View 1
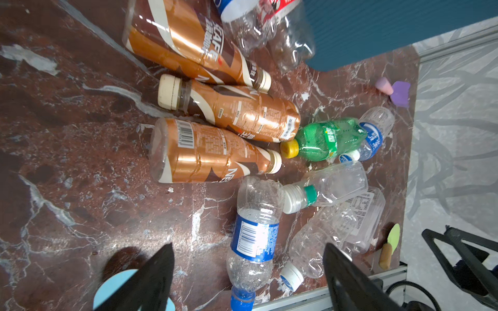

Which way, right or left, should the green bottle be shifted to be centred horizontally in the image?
left
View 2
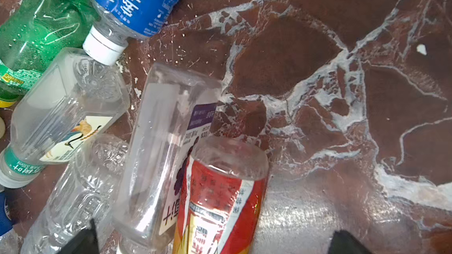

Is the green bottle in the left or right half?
left
